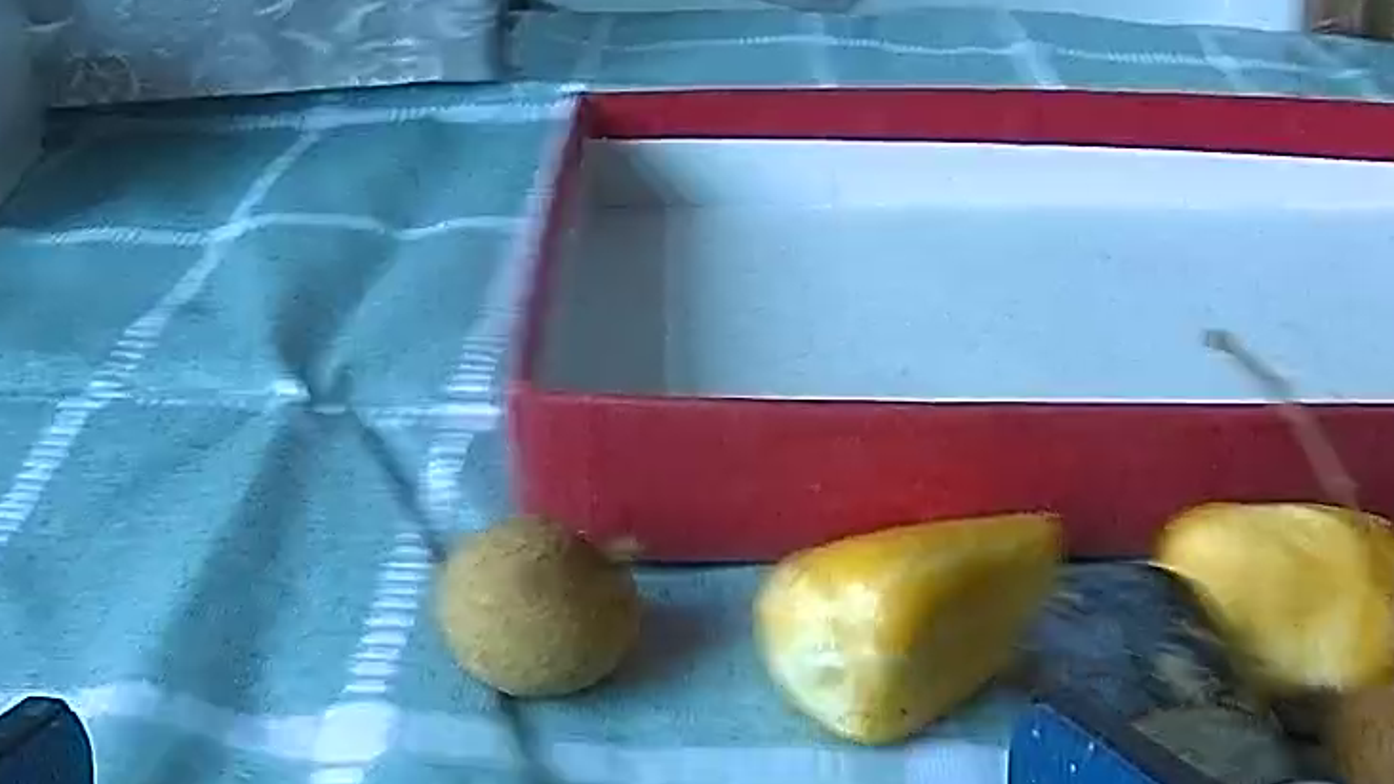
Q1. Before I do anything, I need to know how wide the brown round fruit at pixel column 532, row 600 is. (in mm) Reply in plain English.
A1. About 31 millimeters.

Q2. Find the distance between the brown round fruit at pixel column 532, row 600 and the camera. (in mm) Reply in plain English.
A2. Roughly 214 millimeters from the viewpoint.

